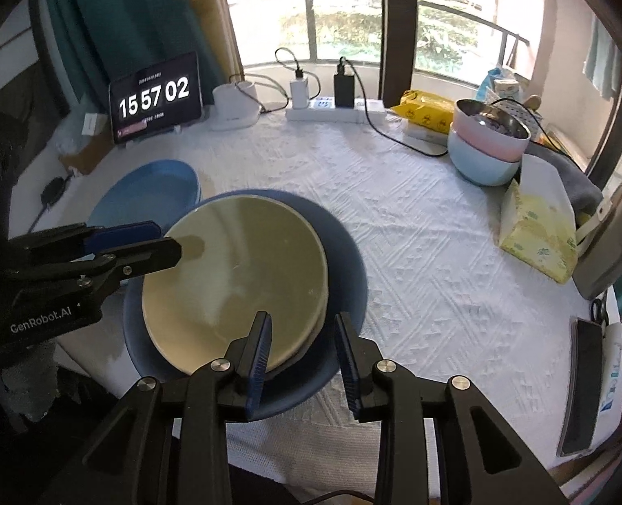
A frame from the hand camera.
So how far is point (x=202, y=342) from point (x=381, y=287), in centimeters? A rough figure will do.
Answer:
16 cm
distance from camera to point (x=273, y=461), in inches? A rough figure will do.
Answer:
6 in
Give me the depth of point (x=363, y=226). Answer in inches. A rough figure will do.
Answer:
11 in
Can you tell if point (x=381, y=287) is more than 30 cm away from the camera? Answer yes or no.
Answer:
no
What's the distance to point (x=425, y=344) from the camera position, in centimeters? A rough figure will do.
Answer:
19 cm
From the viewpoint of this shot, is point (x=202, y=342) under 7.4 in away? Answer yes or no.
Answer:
yes
